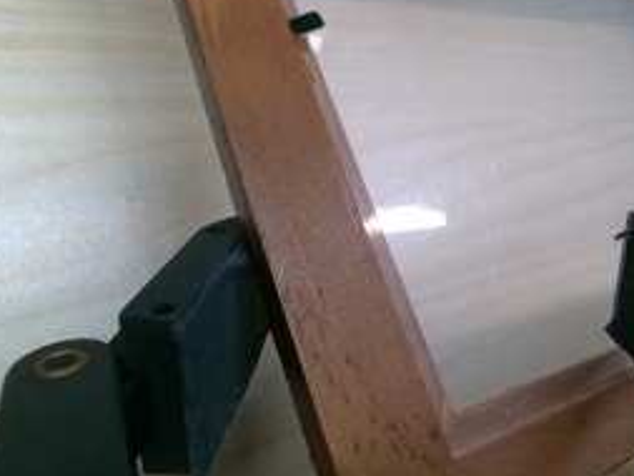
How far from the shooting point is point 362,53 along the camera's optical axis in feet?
0.568

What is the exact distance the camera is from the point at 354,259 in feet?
0.269

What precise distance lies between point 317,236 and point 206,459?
3.4 cm

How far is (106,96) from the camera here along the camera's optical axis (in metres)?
0.138

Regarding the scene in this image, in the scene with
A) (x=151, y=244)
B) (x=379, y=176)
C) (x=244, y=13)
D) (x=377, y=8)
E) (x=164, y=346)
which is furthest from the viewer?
(x=377, y=8)

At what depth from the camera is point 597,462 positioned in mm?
75

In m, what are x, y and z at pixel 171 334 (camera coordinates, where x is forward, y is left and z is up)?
(0.068, 0.017, -0.011)

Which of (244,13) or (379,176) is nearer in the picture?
(244,13)

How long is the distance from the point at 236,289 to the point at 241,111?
1.13 inches

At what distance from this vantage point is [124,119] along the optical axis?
136mm

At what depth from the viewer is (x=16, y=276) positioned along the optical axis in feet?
0.375

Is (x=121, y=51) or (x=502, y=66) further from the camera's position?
(x=502, y=66)

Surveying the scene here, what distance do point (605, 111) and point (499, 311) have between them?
115 mm

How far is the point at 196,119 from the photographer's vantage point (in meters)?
0.143

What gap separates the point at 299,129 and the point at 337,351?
1.43 inches

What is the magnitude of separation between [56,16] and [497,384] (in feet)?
0.473

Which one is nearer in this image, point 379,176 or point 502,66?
point 379,176

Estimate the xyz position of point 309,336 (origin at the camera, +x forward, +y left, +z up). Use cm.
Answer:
(7.6, 0.1, -1.4)

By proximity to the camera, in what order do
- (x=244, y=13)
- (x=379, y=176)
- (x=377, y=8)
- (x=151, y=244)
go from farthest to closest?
(x=377, y=8) > (x=379, y=176) > (x=151, y=244) > (x=244, y=13)

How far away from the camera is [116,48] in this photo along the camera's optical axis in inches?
5.69

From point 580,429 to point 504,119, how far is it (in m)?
0.130

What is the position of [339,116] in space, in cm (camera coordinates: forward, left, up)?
(15.8, -0.7, 3.5)

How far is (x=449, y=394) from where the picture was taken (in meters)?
0.120
